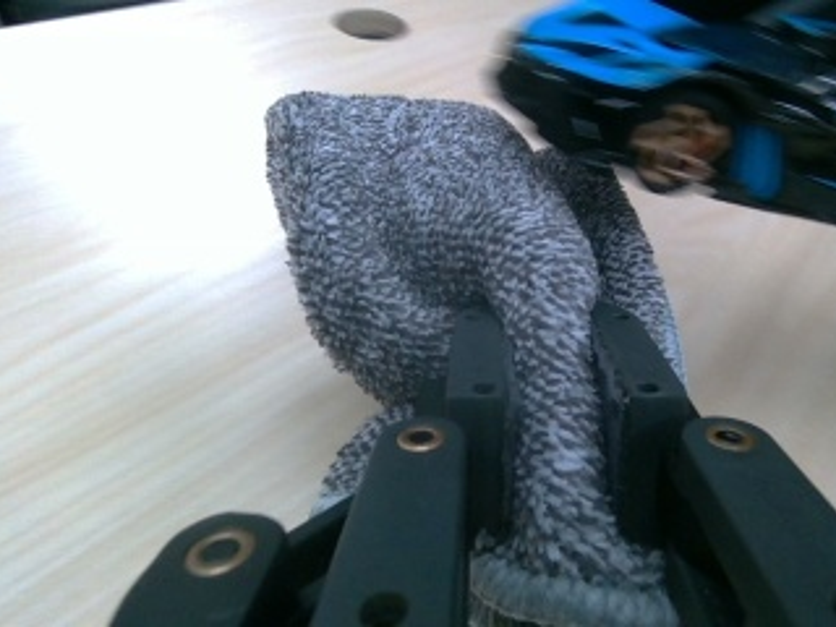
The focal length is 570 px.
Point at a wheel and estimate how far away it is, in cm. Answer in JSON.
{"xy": [683, 139], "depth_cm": 11.0}
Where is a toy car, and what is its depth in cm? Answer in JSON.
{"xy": [774, 111], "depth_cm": 10.8}
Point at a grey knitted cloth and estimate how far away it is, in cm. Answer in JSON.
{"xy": [440, 220], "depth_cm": 9.7}
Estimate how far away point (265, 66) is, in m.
0.328
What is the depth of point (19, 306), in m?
0.197
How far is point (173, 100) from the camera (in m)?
0.292
